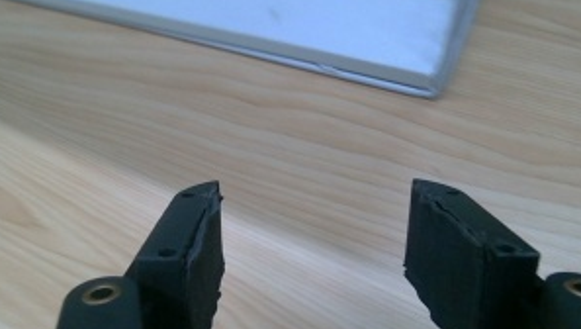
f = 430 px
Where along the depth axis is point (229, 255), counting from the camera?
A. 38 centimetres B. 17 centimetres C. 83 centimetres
B. 17 centimetres

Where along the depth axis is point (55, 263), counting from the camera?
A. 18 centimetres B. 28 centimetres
A. 18 centimetres

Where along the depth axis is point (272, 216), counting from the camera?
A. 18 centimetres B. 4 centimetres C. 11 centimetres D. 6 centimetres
A. 18 centimetres

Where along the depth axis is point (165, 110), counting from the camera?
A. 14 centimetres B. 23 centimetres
B. 23 centimetres

